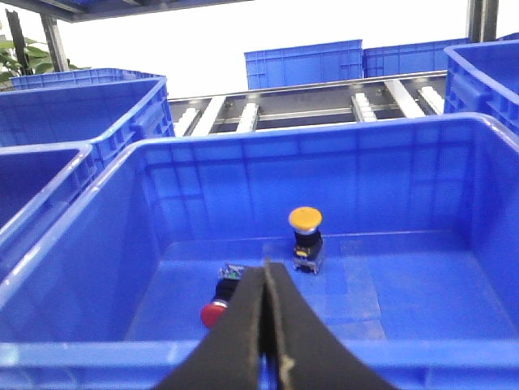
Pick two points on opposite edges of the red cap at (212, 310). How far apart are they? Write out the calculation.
Actual size ≈ 2.9 cm
Edges: (203, 322), (219, 301)
Size in the image = √((219 - 203)² + (322 - 301)²) = 26 px
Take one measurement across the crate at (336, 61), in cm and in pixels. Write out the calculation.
Actual size ≈ 41.9 cm
Edges: (247, 71), (361, 58)
Size in the image = √((361 - 247)² + (71 - 58)²) = 115 px
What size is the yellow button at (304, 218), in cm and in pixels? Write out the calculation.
Actual size ≈ 3.9 cm
Edges: (289, 218), (322, 218)
Size in the image = 322 - 289 = 33 px
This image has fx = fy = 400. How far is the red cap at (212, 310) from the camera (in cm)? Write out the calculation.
Distance = focal length · actual size / size in the image = 400 · 2.9 / 26 = 44.6 cm
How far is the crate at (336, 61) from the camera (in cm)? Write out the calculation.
Distance = focal length · actual size / size in the image = 400 · 41.9 / 115 = 145.7 cm
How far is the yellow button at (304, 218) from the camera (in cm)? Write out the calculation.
Distance = focal length · actual size / size in the image = 400 · 3.9 / 33 = 47.3 cm
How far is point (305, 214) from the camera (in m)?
0.47
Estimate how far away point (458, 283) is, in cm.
45.4
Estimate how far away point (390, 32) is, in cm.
202.6
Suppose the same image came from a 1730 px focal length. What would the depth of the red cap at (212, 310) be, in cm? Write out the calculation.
Distance = focal length · actual size / size in the image = 1730 · 2.9 / 26 = 193.0 cm
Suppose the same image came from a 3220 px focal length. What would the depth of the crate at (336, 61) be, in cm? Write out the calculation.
Distance = focal length · actual size / size in the image = 3220 · 41.9 / 115 = 1173.2 cm
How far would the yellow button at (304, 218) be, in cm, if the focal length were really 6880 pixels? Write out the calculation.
Distance = focal length · actual size / size in the image = 6880 · 3.9 / 33 = 813.1 cm
